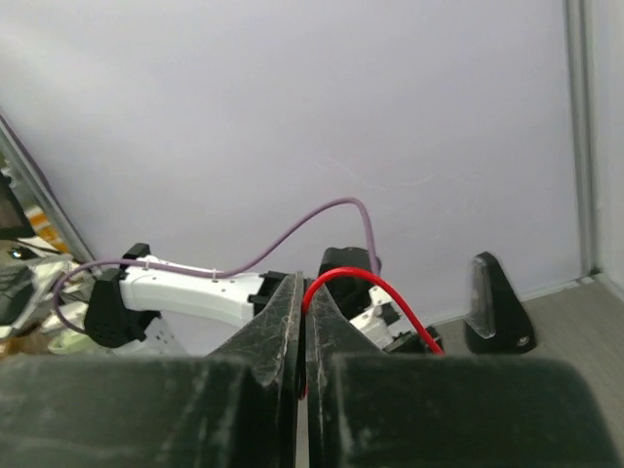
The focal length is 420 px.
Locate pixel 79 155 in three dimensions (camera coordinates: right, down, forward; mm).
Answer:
(-458, -154, 824)

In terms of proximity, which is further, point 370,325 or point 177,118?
point 177,118

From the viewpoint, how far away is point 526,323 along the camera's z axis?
734 millimetres

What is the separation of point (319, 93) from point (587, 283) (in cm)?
65.8

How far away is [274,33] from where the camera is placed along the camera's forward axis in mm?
720

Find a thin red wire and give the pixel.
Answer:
(352, 271)

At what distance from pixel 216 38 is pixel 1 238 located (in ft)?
1.861

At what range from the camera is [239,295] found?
0.520m

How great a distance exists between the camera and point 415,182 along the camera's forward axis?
0.835 metres

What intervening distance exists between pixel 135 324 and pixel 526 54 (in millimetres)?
766

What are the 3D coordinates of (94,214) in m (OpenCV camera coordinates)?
(-0.458, -0.042, 0.880)

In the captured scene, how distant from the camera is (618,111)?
0.703 meters

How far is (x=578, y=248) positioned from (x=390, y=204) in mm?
423

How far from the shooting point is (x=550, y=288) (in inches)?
35.66

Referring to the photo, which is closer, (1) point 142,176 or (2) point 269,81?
(2) point 269,81

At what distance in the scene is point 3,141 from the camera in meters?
0.794

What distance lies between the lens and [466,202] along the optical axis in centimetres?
85.2
